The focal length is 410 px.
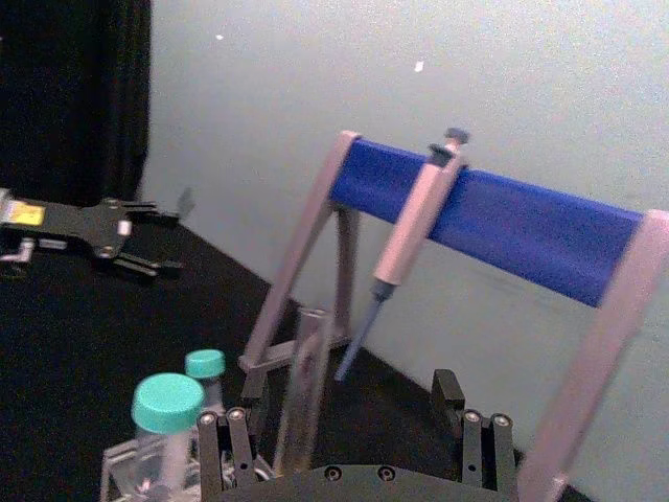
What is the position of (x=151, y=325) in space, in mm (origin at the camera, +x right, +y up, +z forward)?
(-222, -91, 502)

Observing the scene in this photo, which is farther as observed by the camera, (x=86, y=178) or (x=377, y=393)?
(x=86, y=178)

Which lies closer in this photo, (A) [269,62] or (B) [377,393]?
(B) [377,393]

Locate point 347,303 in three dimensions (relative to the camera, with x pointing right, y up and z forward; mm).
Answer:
(20, -68, 533)

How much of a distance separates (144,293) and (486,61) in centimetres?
51.7

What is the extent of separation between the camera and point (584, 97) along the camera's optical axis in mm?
372

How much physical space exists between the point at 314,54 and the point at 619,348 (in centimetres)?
52.1

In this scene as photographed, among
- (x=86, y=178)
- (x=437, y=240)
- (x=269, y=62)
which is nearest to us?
(x=437, y=240)

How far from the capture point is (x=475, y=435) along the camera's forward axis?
0.423 feet

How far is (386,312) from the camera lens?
53.7 cm

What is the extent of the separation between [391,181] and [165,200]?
690 millimetres

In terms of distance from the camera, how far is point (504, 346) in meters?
0.439

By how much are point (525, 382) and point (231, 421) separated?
0.383 m

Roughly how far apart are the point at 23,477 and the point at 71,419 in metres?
0.058

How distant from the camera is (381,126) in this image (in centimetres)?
52.3

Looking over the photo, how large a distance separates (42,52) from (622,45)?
0.950m

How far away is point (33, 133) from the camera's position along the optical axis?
0.827 meters

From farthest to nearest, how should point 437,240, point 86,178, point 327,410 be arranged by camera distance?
point 86,178, point 327,410, point 437,240

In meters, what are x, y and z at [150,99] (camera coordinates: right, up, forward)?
(-0.414, 0.345, 0.930)

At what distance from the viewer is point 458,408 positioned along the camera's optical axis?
0.476 feet

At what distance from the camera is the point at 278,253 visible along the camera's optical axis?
0.675m

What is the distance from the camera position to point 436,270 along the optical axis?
486mm

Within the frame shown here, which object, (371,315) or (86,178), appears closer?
(371,315)
